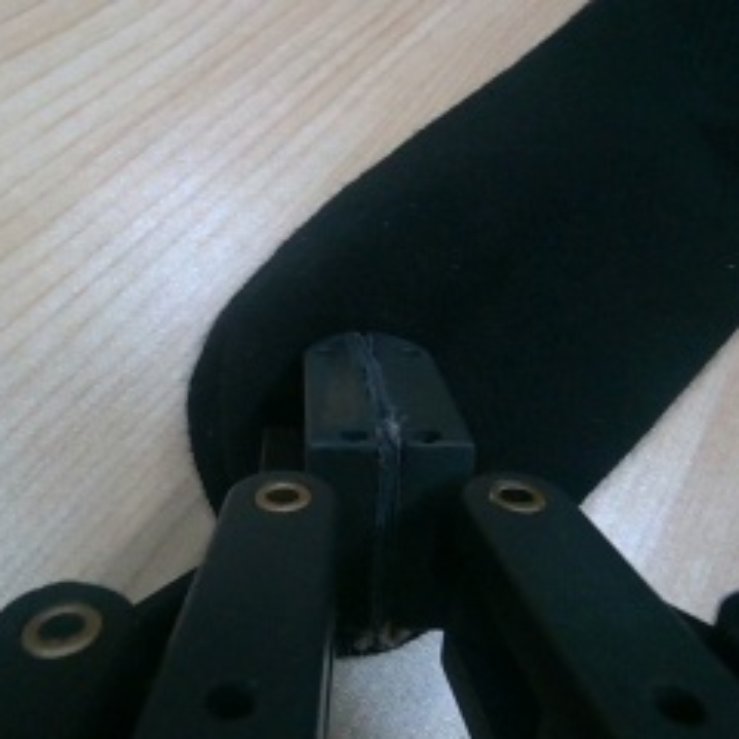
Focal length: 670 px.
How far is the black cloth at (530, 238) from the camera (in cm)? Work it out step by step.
Physical size ~ 7.6 cm
Edge pixels: (430, 127), (673, 397)
Size in the image = sqrt((673 - 430)**2 + (397 - 127)**2) = 363 px
Distance from the camera = focal length * physical size / size in the image = 670 * 7.6 / 363 = 14.0 cm
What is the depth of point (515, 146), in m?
0.148
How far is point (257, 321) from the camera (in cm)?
10.2
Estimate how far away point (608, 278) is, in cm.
13.3
